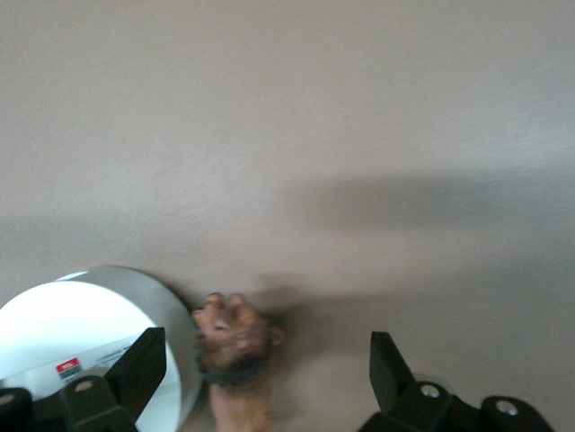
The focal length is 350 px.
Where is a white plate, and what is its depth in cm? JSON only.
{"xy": [100, 333], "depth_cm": 18.4}
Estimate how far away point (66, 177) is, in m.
0.210
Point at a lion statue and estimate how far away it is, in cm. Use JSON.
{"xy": [234, 346], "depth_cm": 14.3}
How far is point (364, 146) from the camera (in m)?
0.196
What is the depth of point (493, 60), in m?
0.187
